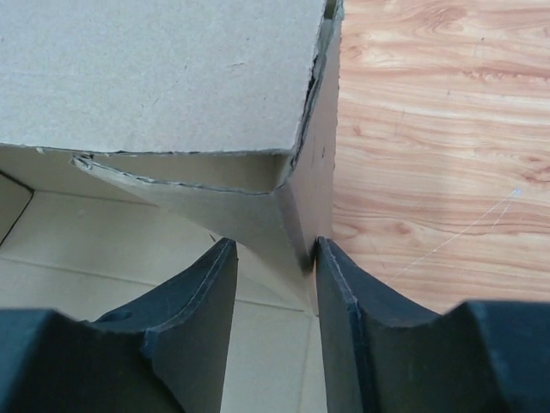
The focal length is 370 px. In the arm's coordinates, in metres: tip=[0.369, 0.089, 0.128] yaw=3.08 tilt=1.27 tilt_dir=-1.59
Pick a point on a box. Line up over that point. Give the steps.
Box: at (140, 102)
Going straight down, the gripper lands at: (260, 248)
Offset right in the picture ≈ -0.018 m
Offset up in the picture ≈ 0.021 m
Picture right, in the arm's axes = (cos(yaw), sin(yaw)) = (cos(3.08), sin(3.08)) = (-0.998, 0.062)
Picture up, in the arm's axes = (-sin(yaw), cos(yaw)) = (-0.062, -0.998)
Move = offset right · picture right + offset up · picture up = -0.018 · (-0.998, 0.062) + 0.021 · (-0.062, -0.998) = (0.017, -0.022) m
Target = tip + move = (0.369, 0.089) + (0.017, -0.022) = (0.386, 0.067) m
Distance to move = √(0.017² + (-0.022)²) = 0.028 m
Lined up to begin with (within 0.02 m)? 0.028 ≥ 0.02, so no
